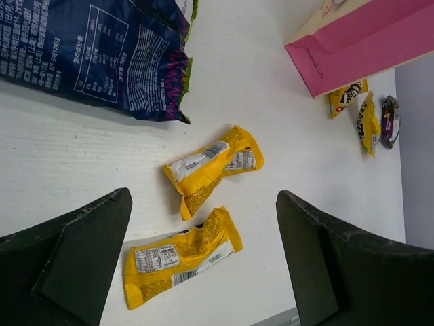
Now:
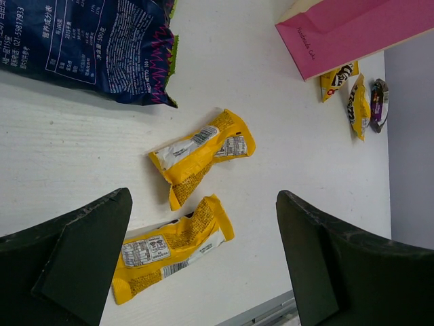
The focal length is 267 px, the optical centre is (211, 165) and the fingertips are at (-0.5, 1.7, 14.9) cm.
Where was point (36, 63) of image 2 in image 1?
[67, 84]
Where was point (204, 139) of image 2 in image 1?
[215, 154]
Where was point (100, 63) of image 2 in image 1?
[121, 84]
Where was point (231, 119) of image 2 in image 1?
[241, 134]
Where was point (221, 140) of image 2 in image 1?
[231, 154]
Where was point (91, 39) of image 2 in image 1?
[115, 63]
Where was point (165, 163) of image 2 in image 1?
[177, 175]
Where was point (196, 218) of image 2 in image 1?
[206, 228]
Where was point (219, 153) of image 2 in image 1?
[229, 167]
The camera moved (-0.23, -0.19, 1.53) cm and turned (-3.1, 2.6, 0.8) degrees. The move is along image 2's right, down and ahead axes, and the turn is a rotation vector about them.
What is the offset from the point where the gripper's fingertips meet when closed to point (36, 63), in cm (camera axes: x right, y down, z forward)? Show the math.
Match in image 1: (67, 84)
Lens distortion: small
With the camera's turn undone = (67, 84) rotated by (3.1, -2.6, -0.8) degrees = (47, 68)
Shift in x = 47 − 36 = 11 px
Pixels from centre = 47 − 211 = -164 px
Depth = (focal length × move right − pixels from centre × move ahead) / shift = (267 × (-0.23) − (-164) × 1.53) / 11 = (-61.41 − (-250.92)) / 11 = 189.51 / 11 = 17.2 cm
Right of the camera ≈ -11.4 cm
Down from the camera ≈ -6.7 cm
Offset = (right, down, depth) − fingertips = (-11.4, -6.7, 17.2) − (-0.5, 1.7, 14.9) = (-10.9, -8.4, 2.3) cm
Between the fingers? no
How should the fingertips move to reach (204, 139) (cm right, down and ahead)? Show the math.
Match in image 1: (215, 154)
Lens distortion: small
With the camera's turn undone = (215, 154) rotated by (3.1, -2.6, -0.8) degrees = (203, 140)
Shift in x = 203 − 204 = -1 px, too small to triangulate
Depth by eye ≈ 28.3 cm
Right of the camera = (x − centre x) × depth / focal length = (204 − 211) × 28.3 / 267 = -0.7 cm
Down from the camera = (y − centre y) × depth / focal length = (139 − 165) × 28.3 / 267 = -2.8 cm
Offset = (right, down, depth) − fingertips = (-0.7, -2.8, 28.3) − (-0.5, 1.7, 14.9) = (-0.2, -4.5, 13.4) cm
Between the fingers? no
